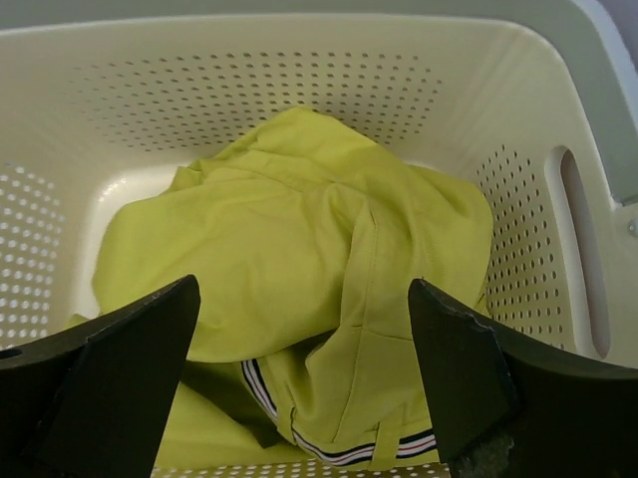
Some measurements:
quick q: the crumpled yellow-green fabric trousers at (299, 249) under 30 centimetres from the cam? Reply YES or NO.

YES

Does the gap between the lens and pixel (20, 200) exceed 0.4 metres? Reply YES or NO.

NO

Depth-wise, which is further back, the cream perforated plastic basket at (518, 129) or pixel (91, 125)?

pixel (91, 125)

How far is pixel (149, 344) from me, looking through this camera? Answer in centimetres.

10.6

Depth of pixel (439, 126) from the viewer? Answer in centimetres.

28.8

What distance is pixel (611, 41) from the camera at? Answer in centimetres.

16.8

